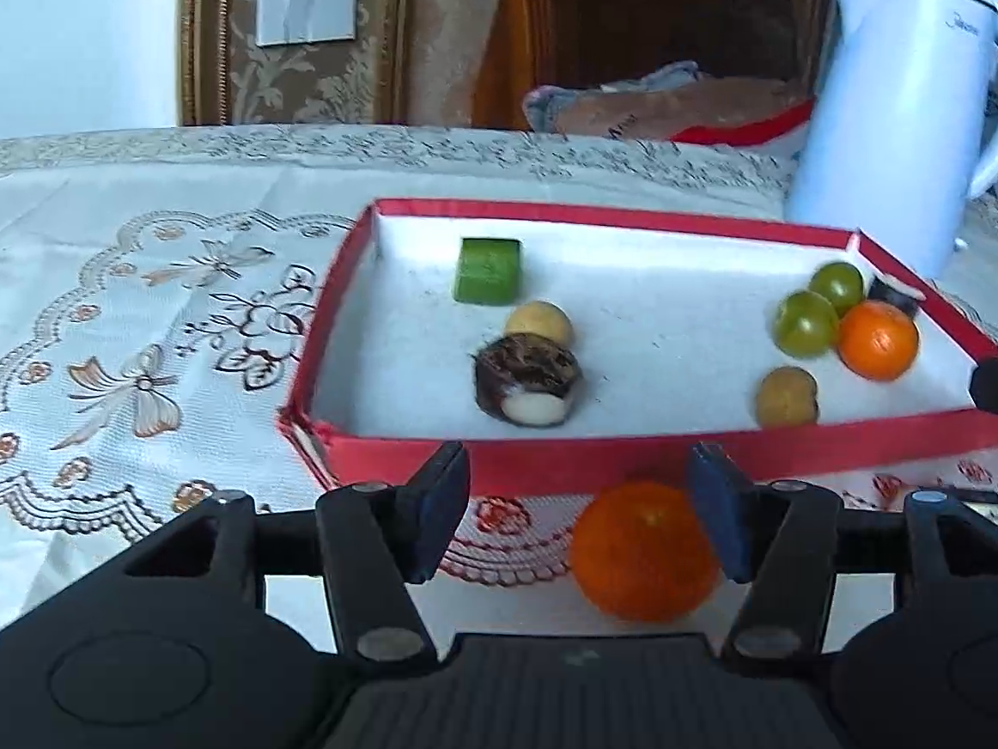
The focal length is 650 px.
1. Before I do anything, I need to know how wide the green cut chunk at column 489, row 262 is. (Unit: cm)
about 3.1 cm
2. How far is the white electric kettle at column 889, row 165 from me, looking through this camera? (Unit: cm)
about 42.7 cm
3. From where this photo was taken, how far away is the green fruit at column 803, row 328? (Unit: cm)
about 29.9 cm
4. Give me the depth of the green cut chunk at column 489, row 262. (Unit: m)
about 0.303 m
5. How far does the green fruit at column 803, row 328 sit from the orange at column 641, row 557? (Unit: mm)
about 173 mm
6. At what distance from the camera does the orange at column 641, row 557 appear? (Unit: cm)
about 16.4 cm
